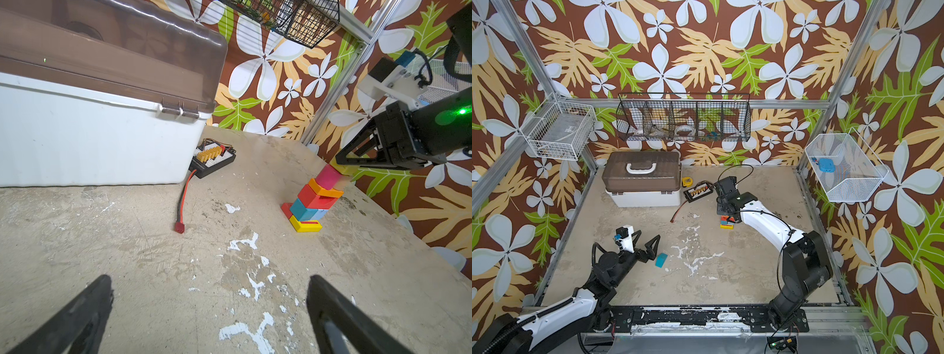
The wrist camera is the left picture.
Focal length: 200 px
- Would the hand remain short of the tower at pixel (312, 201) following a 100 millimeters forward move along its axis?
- yes
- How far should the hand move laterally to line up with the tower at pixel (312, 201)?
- 0.184 meters to the right
